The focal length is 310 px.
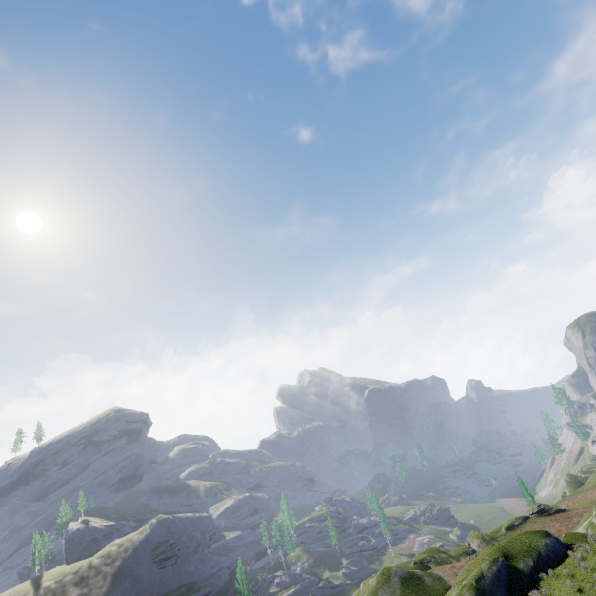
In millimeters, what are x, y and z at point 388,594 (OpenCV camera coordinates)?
(9174, 29753, 32124)

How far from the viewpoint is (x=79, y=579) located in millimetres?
76112

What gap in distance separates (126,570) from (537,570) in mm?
94156

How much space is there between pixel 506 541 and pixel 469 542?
34.6 meters

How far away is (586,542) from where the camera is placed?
2912cm

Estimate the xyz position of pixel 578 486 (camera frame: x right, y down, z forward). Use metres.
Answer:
(69.01, 46.02, 77.80)

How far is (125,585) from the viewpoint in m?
77.5

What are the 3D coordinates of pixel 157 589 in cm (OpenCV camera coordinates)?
(-3551, 7369, 8110)

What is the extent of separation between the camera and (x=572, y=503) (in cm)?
6553

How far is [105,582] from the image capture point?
7616cm

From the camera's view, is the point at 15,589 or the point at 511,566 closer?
the point at 511,566

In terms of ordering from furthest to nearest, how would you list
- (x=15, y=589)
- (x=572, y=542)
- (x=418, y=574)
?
1. (x=15, y=589)
2. (x=418, y=574)
3. (x=572, y=542)

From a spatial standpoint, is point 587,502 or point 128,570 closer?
point 587,502

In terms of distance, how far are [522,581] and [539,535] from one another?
4520 mm

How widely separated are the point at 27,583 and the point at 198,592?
134 feet

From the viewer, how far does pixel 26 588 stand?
74346 mm

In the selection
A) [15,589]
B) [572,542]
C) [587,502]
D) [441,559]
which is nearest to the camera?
[572,542]

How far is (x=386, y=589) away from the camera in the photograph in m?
32.6

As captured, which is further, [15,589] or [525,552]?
[15,589]

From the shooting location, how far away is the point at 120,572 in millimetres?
79480

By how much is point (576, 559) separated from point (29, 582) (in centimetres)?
11169

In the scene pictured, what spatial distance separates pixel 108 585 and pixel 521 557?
91.7 metres

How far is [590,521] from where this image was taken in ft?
119
